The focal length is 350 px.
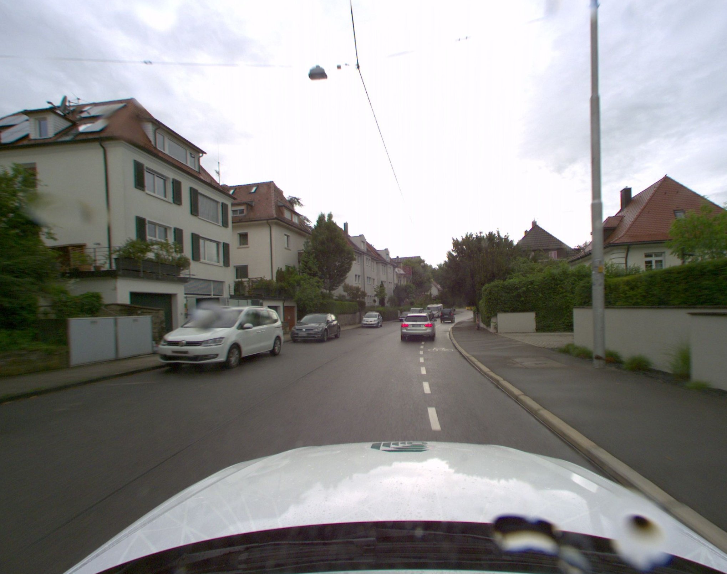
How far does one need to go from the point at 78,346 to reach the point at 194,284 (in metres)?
14.4

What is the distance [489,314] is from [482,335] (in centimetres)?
324

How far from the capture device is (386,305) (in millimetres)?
52049

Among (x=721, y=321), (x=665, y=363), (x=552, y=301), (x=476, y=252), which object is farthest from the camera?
(x=476, y=252)

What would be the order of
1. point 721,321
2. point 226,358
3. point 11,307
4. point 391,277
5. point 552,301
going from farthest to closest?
point 391,277, point 552,301, point 11,307, point 226,358, point 721,321

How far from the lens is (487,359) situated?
952 cm

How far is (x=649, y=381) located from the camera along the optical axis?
5.66 metres

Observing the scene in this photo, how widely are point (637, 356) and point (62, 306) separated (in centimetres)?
1548

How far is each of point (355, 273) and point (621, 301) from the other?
41.3m

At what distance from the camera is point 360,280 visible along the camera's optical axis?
5123 cm

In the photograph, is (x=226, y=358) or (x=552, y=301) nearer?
(x=226, y=358)

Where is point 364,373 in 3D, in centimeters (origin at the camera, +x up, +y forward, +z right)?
(-203, 814, 5)

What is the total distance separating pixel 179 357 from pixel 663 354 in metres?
11.1

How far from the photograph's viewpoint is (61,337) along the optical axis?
9564 millimetres

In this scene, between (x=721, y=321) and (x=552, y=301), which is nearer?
(x=721, y=321)

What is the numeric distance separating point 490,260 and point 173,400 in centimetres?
2602

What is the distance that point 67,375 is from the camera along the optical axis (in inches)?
308

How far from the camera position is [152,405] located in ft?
18.6

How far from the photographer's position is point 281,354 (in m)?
12.3

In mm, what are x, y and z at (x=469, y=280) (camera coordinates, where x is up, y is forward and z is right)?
(504, 28547, 9082)

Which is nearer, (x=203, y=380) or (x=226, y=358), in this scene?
(x=203, y=380)

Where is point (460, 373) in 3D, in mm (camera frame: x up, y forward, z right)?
(-2080, 8139, 2401)

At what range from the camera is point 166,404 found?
223 inches
